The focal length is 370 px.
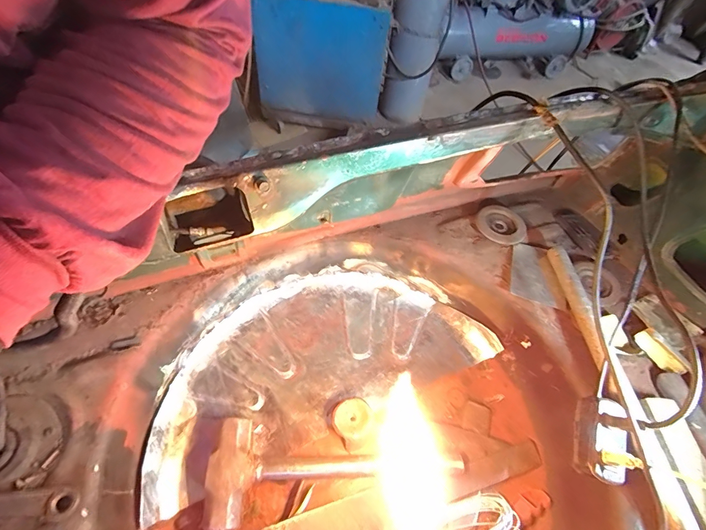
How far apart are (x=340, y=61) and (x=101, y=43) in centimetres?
176.3

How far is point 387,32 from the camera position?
1638 mm

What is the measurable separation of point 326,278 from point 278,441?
286mm

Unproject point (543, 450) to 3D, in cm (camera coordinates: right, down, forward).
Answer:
(29.2, 28.4, 56.6)

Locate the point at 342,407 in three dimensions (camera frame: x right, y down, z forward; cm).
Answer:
(-1.5, 20.5, 53.1)

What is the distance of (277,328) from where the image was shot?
0.655m

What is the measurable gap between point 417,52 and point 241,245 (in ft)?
5.390

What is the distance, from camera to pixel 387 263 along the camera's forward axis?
2.194 ft

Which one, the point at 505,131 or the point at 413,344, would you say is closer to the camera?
the point at 505,131

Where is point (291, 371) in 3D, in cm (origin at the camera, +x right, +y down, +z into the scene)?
(-9.9, 17.4, 60.1)

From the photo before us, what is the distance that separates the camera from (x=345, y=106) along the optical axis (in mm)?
1904

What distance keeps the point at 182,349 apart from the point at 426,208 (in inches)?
18.34

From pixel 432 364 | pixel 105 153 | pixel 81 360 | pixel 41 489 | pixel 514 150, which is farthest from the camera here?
pixel 514 150

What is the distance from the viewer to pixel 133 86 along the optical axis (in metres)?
0.214

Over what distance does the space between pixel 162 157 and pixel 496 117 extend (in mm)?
356

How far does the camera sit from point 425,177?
576mm

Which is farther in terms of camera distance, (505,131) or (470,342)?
(470,342)

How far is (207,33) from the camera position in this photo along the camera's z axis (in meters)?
0.237

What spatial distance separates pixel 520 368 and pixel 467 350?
88mm

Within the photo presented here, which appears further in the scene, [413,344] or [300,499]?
[413,344]

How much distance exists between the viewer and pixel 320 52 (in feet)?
5.783

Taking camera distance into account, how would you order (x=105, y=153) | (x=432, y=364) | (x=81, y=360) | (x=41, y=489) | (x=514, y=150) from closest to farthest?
(x=105, y=153), (x=41, y=489), (x=81, y=360), (x=432, y=364), (x=514, y=150)

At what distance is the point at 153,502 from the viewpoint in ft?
1.538
